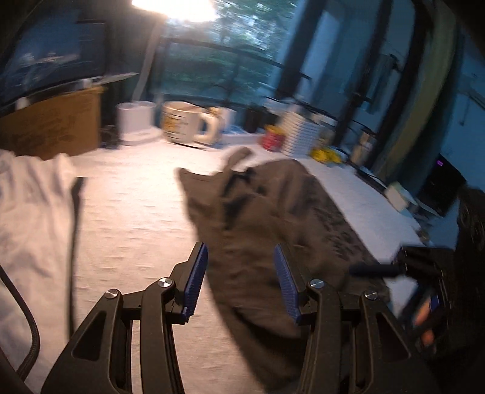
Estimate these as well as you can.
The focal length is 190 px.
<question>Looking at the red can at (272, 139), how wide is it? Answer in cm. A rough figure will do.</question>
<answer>6 cm, roughly.</answer>
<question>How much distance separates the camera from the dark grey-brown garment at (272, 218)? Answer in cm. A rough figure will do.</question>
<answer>It's 23 cm away.</answer>
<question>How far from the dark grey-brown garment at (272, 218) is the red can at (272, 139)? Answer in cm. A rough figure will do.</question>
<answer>Best guess: 32 cm.</answer>
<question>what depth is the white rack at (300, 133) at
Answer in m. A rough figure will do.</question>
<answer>Estimated at 0.47 m.</answer>
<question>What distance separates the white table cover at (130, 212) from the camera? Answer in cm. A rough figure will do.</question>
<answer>Around 21 cm.</answer>
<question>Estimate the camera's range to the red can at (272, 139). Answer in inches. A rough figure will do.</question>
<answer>About 19 in from the camera.</answer>
